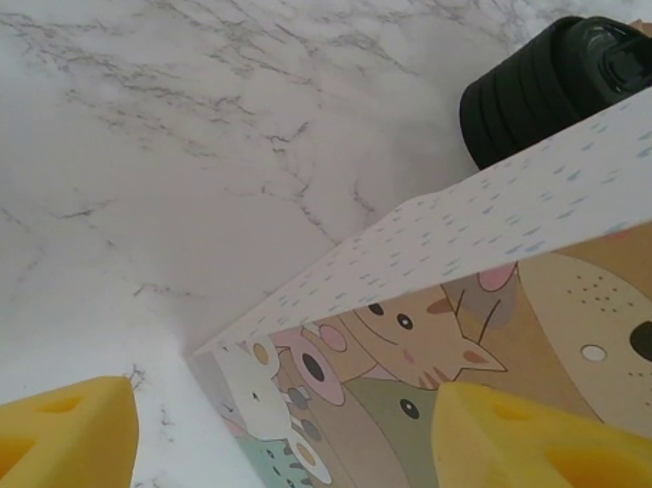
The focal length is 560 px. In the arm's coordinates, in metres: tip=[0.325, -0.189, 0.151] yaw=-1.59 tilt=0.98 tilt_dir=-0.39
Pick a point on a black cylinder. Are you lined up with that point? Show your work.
Black cylinder: at (556, 86)
Spot straight below the gripper: (108, 428)
Offset right in the image ≈ 0.198 m
Offset up in the image ≈ 0.178 m
Image right, in the arm's axes = (cos(yaw), sin(yaw)) = (cos(-1.59), sin(-1.59)) = (-0.019, -1.000)
Image up, in the arm's axes = (-sin(yaw), cos(yaw)) = (1.000, -0.019)
Move = offset right × image right + offset up × image up = 0.198 × (-0.019, -1.000) + 0.178 × (1.000, -0.019) = (0.174, -0.201) m
Target = tip + move = (0.325, -0.189) + (0.174, -0.201) = (0.499, -0.390) m
Distance to move = √(0.174² + (-0.201)²) = 0.266 m
Lined up (within 0.02 m)? 0.266 ≥ 0.02, so no
